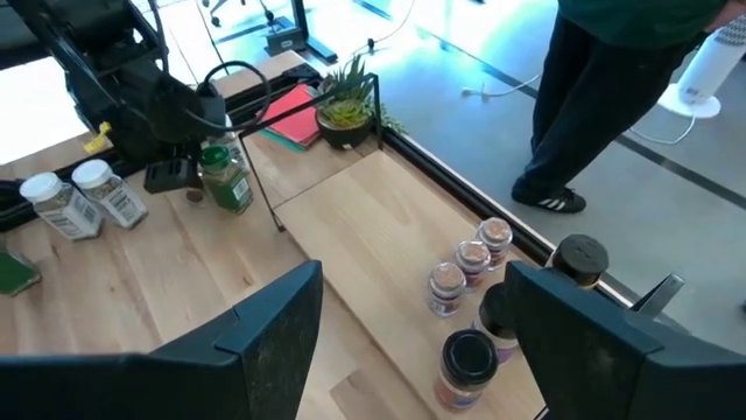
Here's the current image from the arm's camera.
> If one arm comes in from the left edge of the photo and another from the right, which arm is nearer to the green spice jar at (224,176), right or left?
left
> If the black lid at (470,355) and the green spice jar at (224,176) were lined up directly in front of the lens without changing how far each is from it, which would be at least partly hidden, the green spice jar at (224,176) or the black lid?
the green spice jar
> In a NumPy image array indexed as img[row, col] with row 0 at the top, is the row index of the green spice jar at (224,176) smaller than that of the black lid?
yes
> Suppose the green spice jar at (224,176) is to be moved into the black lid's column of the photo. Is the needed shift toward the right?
yes
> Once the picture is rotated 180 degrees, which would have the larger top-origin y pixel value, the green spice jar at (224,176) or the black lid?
the green spice jar
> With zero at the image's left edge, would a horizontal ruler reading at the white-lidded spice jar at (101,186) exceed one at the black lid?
no
